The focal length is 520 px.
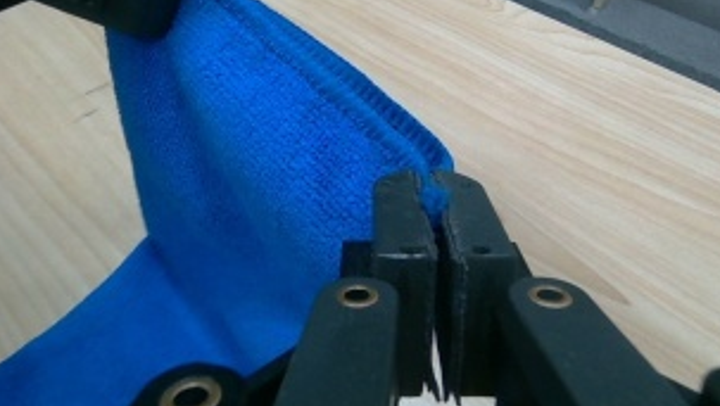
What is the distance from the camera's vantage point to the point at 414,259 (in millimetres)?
75

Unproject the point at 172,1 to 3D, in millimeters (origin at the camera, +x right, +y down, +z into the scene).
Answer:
(-55, -59, 150)

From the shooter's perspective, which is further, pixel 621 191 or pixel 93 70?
pixel 93 70

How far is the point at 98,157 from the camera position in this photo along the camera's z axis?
0.318 m

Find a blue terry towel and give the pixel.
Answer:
[236, 207]

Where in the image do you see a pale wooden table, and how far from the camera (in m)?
(616,134), 0.314 m

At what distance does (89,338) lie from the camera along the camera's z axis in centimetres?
23.7

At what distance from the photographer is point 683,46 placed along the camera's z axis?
126.6 centimetres

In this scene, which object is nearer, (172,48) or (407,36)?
(172,48)

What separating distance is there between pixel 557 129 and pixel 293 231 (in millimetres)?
252

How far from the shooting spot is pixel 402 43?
0.377 m

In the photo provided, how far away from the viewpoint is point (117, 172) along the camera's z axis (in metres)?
0.310

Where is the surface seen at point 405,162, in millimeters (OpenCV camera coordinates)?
(9, -8, 101)

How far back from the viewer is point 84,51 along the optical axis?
1.260ft

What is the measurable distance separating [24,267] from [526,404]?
0.284 meters

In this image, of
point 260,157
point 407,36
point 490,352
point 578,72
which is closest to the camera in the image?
point 490,352

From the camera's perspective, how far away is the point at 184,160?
173mm

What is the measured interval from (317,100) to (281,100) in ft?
0.039

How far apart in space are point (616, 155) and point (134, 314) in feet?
0.905
